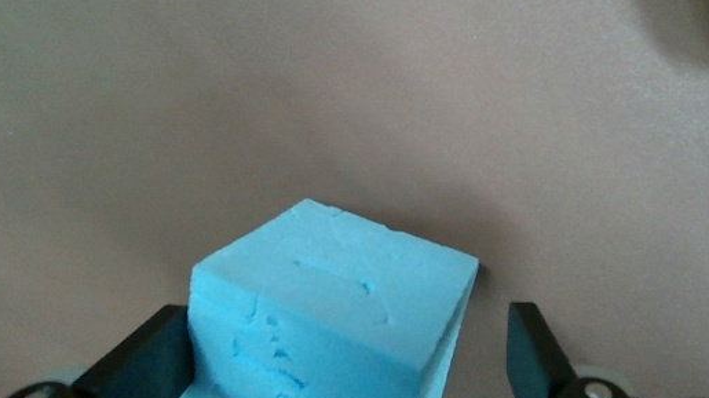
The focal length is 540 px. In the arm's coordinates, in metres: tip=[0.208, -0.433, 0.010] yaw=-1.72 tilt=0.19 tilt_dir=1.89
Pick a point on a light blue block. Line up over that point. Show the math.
Light blue block: pixel (326, 342)
Spot straight below the gripper: (352, 328)
Offset right in the image: about 0.004 m
Offset up in the image: about 0.020 m (as if seen from straight overhead; perspective puts the point's pixel below the landing spot)
Image right, in the arm's axes = (cos(yaw), sin(yaw)) = (cos(-1.72), sin(-1.72)) = (-0.149, -0.989)
Image up, in the arm's axes = (-sin(yaw), cos(yaw)) = (0.989, -0.149)
Move = offset right * image right + offset up * image up = 0.004 * (-0.149, -0.989) + 0.020 * (0.989, -0.149) = (0.019, -0.007) m
New position = tip + move = (0.208, -0.433) + (0.019, -0.007) = (0.227, -0.440) m
Distance to move = sqrt(0.019^2 + (-0.007)^2) = 0.02025 m
Lined up to begin with (within 0.02 m)? 0.02025 >= 0.02, so no
